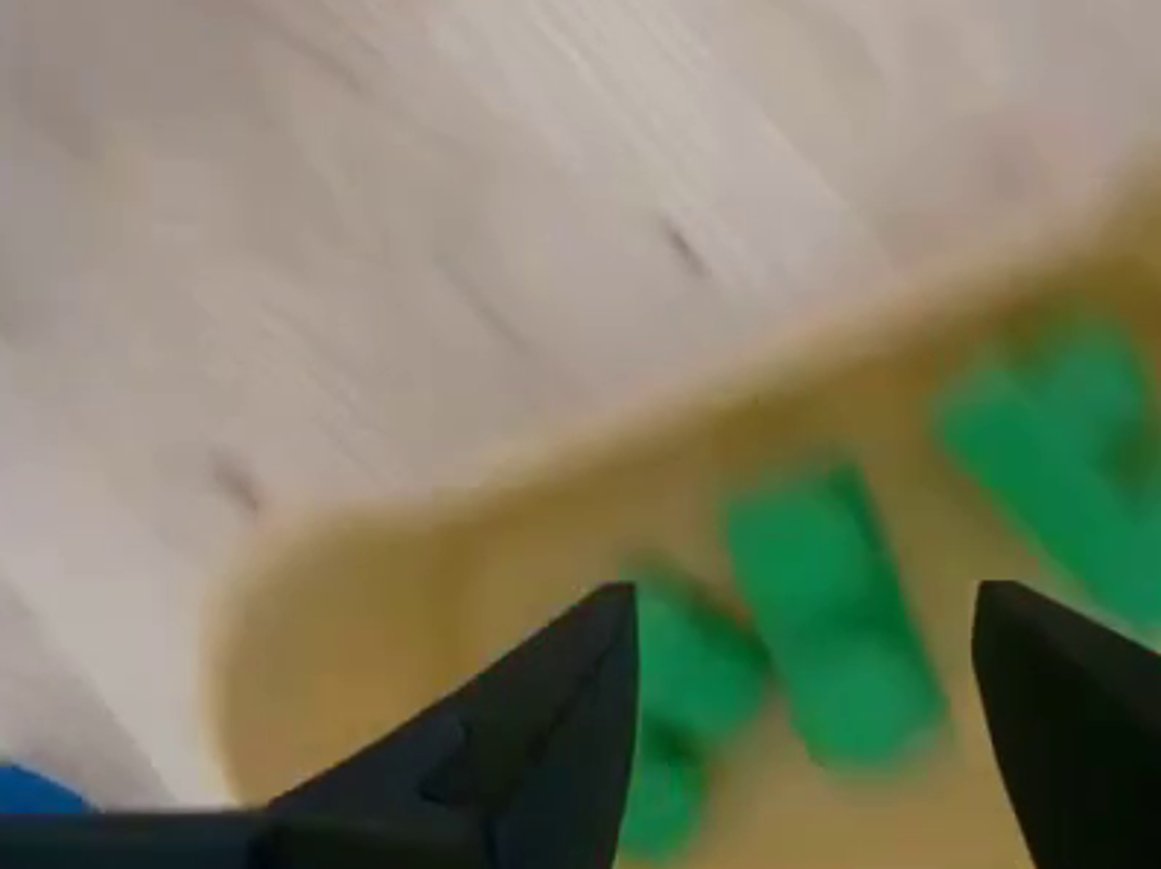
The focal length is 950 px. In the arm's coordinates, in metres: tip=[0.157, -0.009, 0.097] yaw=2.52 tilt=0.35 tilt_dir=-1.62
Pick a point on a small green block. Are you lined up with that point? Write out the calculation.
Small green block: pixel (818, 581)
Spot straight below the gripper: (848, 530)
Offset right in the image: about -0.005 m
Offset up in the image: about -0.010 m
Image right, in the arm's axes = (cos(yaw), sin(yaw)) = (cos(2.52), sin(2.52)) = (-0.813, 0.582)
Image up, in the arm's axes = (-sin(yaw), cos(yaw)) = (-0.582, -0.813)
Move = offset right * image right + offset up * image up = -0.005 * (-0.813, 0.582) + (-0.010) * (-0.582, -0.813) = (0.010, 0.005) m
Goal = tip + move = (0.157, -0.009) + (0.010, 0.005) = (0.167, -0.004) m
Length of the move = sqrt(0.010^2 + 0.005^2) = 0.011 m
Lined up (within 0.02 m)? 0.011 < 0.02, so yes
